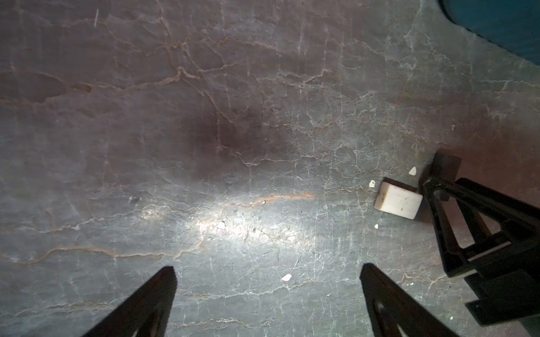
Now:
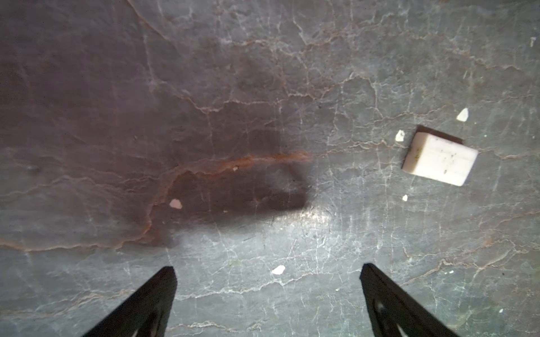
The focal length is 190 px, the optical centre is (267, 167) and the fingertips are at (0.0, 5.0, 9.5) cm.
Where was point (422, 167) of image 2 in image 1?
[386, 206]
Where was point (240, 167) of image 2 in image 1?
[266, 202]
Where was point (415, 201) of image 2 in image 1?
[383, 228]
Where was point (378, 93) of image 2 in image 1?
[358, 156]
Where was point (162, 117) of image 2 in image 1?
[221, 168]
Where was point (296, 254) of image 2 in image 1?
[300, 266]
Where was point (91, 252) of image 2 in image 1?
[158, 258]
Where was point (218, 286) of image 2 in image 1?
[242, 289]
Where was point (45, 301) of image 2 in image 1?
[118, 296]
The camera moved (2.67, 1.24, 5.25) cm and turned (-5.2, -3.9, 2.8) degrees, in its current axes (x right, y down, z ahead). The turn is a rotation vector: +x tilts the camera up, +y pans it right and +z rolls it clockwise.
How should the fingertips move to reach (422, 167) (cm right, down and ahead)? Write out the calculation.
Match in image 1: (386, 206)
Lens distortion: small
Without the rotation = (386, 206) rotated by (5.2, 3.9, -2.8) degrees = (404, 183)
Parallax in x = 404 − 422 = -18 px
Pixels from centre = 404 − 267 = 137 px
Depth = (focal length × move right − pixels from centre × move ahead) / parallax = (190 × 2.67 − 137 × 5.25) / (-18) = (507.3 − 719.25) / (-18) = -211.95 / (-18) = 11.8 cm
Right of the camera = (x − centre x) × depth / focal length = (422 − 267) × 11.8 / 190 = 9.6 cm
Down from the camera = (y − centre y) × depth / focal length = (167 − 167) × 11.8 / 190 = 0.0 cm
From the fingertips = (right, down, depth) − fingertips = (9.6, 0.0, 11.8) − (0.0, 5.0, 9.5) = (9.6, -5.0, 2.3) cm
Would closing now pinch that exact spot? no
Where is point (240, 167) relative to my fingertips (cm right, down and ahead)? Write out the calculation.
Match in image 1: (266, 202)
Lens distortion: small
Without the rotation = (266, 202) rotated by (5.2, 3.9, -2.8) degrees = (280, 184)
Parallax in x = 280 − 240 = 40 px
Pixels from centre = 280 − 267 = 13 px
Depth = (focal length × move right − pixels from centre × move ahead) / parallax = (190 × 2.67 − 13 × 5.25) / 40 = (507.3 − 68.25) / 40 = 439.05 / 40 = 11.0 cm
Right of the camera = (x − centre x) × depth / focal length = (240 − 267) × 11.0 / 190 = -1.6 cm
Down from the camera = (y − centre y) × depth / focal length = (167 − 167) × 11.0 / 190 = 0.0 cm
From the fingertips = (right, down, depth) − fingertips = (-1.6, 0.0, 11.0) − (0.0, 5.0, 9.5) = (-1.6, -5.0, 1.5) cm
Would closing now pinch that exact spot? no
